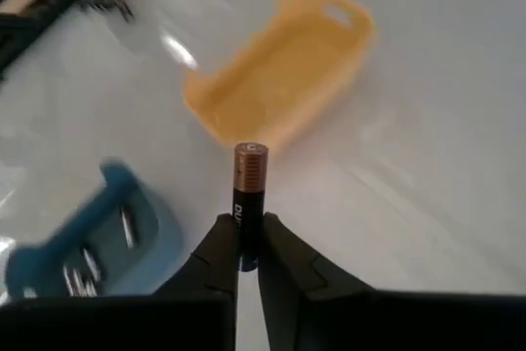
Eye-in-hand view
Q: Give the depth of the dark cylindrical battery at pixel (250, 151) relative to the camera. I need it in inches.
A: Roughly 3.7 in.
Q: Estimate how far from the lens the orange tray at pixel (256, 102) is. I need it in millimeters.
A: It's about 318 mm away.
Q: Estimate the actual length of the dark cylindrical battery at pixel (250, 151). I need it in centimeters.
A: Around 4.0 cm long.
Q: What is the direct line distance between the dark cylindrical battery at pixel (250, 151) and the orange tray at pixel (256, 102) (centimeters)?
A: Just about 23.6 cm.
